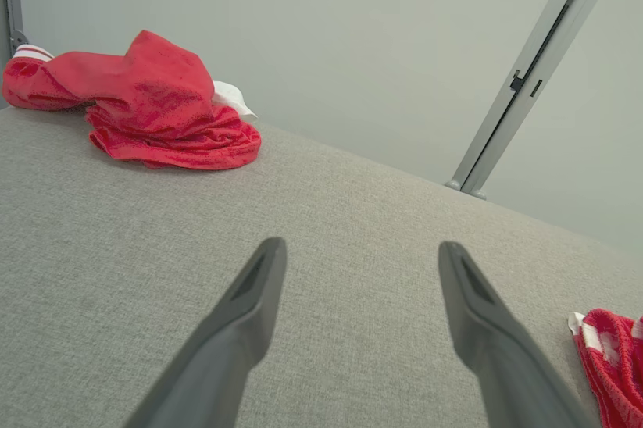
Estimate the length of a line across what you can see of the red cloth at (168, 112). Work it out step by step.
Physical size ~ 24.8 cm
Edge pixels: (32, 46), (256, 155)
Apparent size = sqrt((256 - 32)**2 + (155 - 46)**2) = 249 px
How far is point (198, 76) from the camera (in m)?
0.324
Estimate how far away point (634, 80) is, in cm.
73.0
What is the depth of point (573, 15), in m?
0.684
